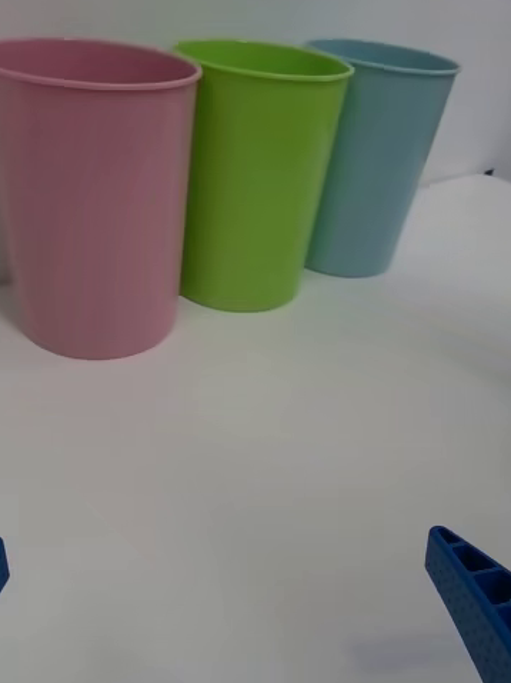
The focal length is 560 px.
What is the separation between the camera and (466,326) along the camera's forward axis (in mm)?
616

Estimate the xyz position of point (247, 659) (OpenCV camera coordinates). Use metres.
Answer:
(-0.004, 0.168, 0.283)

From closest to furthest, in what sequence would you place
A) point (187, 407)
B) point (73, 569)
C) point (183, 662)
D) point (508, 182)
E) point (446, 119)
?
point (183, 662) < point (73, 569) < point (187, 407) < point (446, 119) < point (508, 182)

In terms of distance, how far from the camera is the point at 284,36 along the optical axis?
63.7cm

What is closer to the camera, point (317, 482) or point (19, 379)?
point (317, 482)

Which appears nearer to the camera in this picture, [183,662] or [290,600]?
[183,662]

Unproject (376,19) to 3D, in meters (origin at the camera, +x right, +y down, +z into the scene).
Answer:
(0.142, -0.381, 0.707)

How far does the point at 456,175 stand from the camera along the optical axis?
101.3 cm

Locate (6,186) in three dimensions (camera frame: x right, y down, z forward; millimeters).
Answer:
(-186, -115, 416)

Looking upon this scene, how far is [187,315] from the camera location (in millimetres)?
568

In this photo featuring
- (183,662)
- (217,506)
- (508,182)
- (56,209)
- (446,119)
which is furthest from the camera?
(508,182)

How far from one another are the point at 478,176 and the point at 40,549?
38.93 inches

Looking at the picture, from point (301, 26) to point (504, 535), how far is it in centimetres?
55.6

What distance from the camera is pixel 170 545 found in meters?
0.34

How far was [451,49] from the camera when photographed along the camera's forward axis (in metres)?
0.83

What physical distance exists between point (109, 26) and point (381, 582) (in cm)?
50.8

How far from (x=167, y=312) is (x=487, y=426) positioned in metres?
0.29

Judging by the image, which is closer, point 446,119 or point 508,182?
point 446,119

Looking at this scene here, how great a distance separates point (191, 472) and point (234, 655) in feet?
0.44

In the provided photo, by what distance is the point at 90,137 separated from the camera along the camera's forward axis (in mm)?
381

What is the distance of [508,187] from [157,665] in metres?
1.00

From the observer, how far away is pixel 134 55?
1.612 ft

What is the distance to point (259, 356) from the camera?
526 mm
